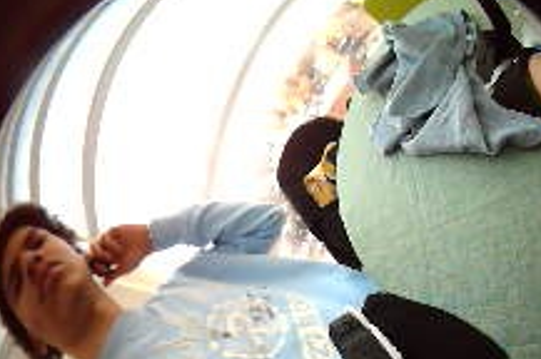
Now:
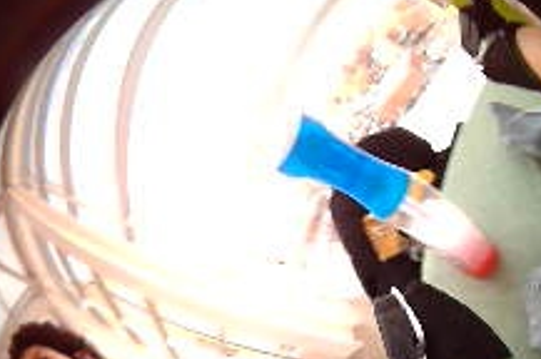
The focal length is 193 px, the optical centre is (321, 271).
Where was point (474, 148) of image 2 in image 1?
[354, 106]
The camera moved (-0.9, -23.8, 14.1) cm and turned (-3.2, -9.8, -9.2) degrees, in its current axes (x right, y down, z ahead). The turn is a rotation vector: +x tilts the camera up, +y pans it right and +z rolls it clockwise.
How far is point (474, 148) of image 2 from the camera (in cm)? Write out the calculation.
In image 1: (354, 106)
Lens distortion: too large to triangulate
Depth by eye ≈ 20.0 cm
